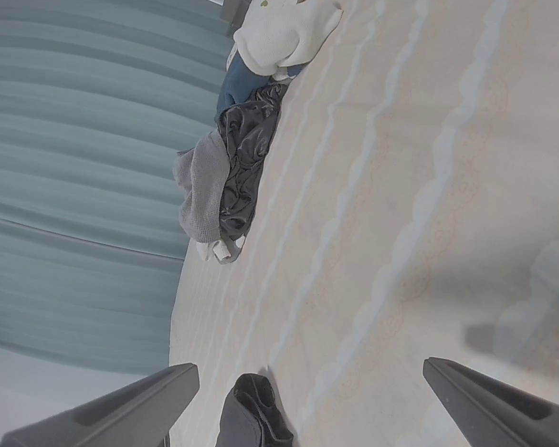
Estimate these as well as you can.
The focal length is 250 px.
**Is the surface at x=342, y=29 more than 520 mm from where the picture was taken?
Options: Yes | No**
No

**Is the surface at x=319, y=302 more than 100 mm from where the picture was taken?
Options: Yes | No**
Yes

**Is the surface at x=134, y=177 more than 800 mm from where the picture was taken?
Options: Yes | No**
Yes

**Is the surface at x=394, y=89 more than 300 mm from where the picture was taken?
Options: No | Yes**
No

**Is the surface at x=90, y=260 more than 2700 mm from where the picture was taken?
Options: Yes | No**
No

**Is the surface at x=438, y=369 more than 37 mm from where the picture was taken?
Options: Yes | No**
Yes

